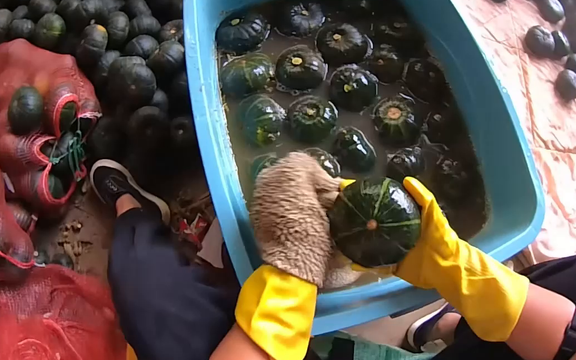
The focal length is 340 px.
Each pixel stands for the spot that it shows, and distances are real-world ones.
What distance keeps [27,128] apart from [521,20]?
1348 millimetres

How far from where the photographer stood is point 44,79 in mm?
607

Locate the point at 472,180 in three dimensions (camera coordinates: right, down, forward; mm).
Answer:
(310, 2, 521)

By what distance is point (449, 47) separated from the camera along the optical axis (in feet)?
1.743

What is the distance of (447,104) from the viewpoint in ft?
1.809

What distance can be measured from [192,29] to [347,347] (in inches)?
20.82

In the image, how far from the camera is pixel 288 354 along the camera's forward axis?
30.7 centimetres

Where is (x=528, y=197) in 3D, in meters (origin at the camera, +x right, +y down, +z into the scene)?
(0.354, 0.028, 0.417)

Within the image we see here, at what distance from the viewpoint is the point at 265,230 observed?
1.131 feet

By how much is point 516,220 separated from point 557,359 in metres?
0.250

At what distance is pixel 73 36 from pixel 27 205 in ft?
1.322

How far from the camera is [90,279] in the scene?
668mm

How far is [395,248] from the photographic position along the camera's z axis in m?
0.324

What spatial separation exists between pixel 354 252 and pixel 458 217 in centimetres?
28.2

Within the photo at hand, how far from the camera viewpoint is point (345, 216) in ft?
1.110

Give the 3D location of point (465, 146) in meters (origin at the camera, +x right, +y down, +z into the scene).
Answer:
(0.303, -0.057, 0.530)

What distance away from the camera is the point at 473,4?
81.8 cm
